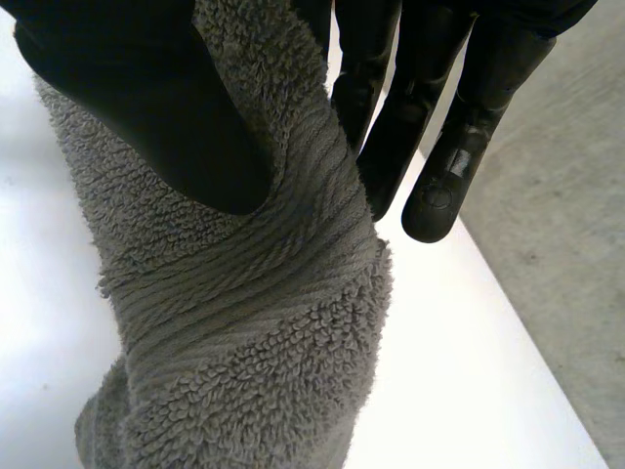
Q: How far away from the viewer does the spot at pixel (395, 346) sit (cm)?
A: I'd say 48.0 centimetres.
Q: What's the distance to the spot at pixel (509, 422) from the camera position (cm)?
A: Its depth is about 52.7 centimetres.
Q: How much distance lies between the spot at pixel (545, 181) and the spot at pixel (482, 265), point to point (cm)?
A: Looks like 18.5 centimetres.
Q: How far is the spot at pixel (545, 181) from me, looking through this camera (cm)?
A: It's about 67.2 centimetres away.
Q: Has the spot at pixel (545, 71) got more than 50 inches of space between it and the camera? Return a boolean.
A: False
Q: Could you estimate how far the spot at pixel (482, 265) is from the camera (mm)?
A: It's about 733 millimetres away.
